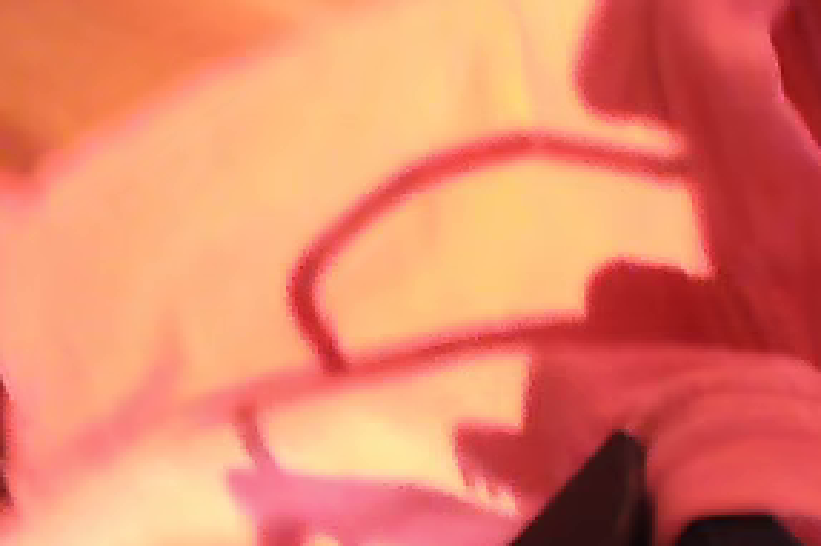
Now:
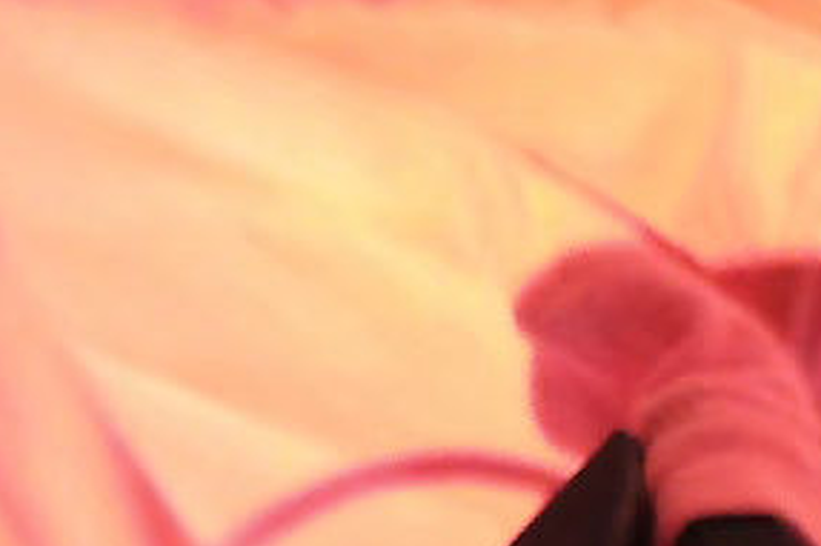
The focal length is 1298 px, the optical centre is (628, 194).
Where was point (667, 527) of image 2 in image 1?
on the gripper
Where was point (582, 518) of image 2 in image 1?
on the gripper
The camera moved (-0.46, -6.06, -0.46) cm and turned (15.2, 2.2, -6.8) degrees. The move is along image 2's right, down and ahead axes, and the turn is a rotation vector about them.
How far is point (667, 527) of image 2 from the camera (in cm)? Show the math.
Match in image 1: it moves with the camera, so can't triangulate
Depth by eye ≈ 11.4 cm
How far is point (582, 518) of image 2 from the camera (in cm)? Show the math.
Match in image 1: it moves with the camera, so can't triangulate
Depth by eye ≈ 10.9 cm
